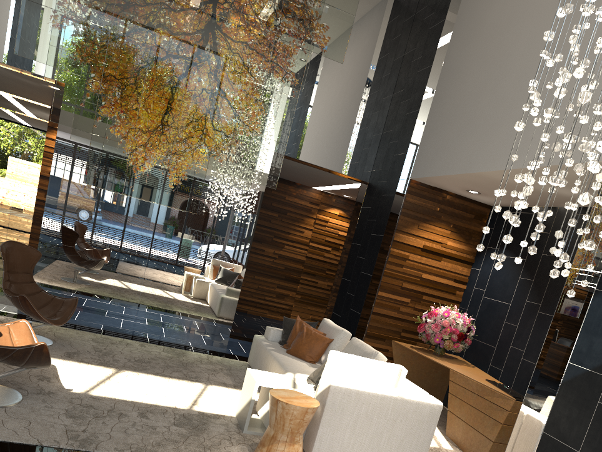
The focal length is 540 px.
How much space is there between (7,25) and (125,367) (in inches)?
181

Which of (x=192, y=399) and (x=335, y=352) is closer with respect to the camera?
(x=335, y=352)

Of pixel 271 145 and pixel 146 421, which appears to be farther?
pixel 271 145

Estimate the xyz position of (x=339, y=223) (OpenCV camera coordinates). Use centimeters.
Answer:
(80, -4, 1161)

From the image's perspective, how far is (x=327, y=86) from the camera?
330 inches

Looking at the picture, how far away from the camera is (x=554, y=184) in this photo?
2187mm

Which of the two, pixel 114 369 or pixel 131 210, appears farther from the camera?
pixel 131 210

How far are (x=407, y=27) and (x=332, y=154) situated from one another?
209 cm

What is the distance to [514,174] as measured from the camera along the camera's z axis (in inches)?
217

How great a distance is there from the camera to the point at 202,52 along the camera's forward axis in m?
6.98

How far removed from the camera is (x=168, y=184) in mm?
6901

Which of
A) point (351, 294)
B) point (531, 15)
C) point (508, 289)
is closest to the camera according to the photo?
point (531, 15)

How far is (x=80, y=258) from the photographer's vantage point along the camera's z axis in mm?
7494

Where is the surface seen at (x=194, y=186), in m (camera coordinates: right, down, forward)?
(-1.32, -0.46, 6.99)

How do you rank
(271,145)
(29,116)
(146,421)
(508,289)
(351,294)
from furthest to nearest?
1. (29,116)
2. (351,294)
3. (271,145)
4. (508,289)
5. (146,421)

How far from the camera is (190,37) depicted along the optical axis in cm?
694

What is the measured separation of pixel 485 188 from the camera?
6577 mm

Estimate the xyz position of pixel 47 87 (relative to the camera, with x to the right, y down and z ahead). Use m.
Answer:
(-3.53, -1.86, 8.16)

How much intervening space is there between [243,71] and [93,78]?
1.73 metres

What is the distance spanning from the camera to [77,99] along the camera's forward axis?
6607mm

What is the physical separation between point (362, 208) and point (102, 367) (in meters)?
4.82

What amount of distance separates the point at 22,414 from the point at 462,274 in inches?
230

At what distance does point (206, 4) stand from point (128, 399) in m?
4.72
